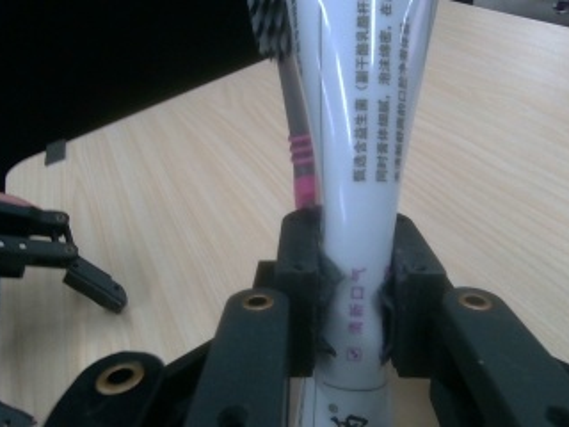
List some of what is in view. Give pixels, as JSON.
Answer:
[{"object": "toothbrush", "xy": [297, 152]}]

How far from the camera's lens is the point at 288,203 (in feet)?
0.977

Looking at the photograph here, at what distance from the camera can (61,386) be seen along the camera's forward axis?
0.771 feet

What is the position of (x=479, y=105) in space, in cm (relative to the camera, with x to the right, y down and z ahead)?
(17.5, -9.7, 33.7)

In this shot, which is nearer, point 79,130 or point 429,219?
point 429,219

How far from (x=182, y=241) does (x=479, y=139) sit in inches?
9.83

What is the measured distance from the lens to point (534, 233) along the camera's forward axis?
233 mm

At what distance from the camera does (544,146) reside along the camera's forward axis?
0.284m

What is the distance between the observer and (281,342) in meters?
0.061

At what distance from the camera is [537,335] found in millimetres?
191

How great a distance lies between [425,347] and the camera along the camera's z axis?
3.02 inches

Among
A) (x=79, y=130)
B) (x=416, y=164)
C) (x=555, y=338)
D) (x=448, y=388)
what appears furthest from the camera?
(x=79, y=130)

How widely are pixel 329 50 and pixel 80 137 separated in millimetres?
451

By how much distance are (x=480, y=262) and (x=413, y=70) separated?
194 millimetres

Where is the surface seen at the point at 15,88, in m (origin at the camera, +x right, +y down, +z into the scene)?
(-0.345, -0.161, 0.512)

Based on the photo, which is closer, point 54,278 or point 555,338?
point 555,338

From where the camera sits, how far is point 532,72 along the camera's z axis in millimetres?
357

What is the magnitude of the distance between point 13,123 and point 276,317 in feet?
1.972
